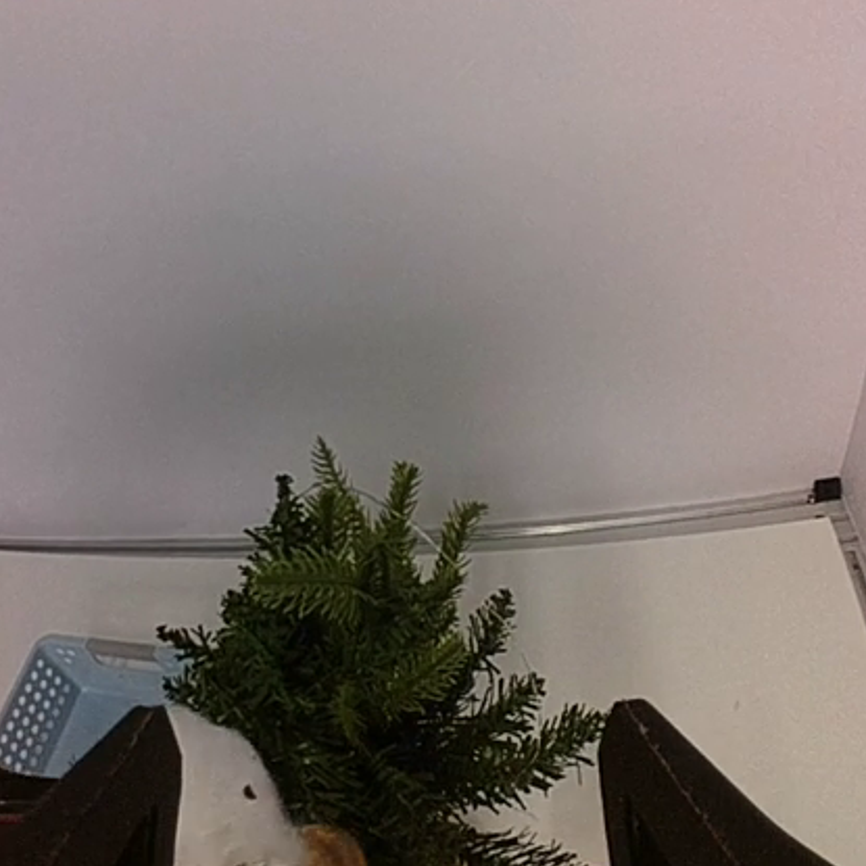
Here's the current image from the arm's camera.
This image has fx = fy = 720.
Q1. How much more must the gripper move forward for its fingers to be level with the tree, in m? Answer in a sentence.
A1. Moving straight along its axis, the tool tip reaches the level of the tree after 0.106 metres.

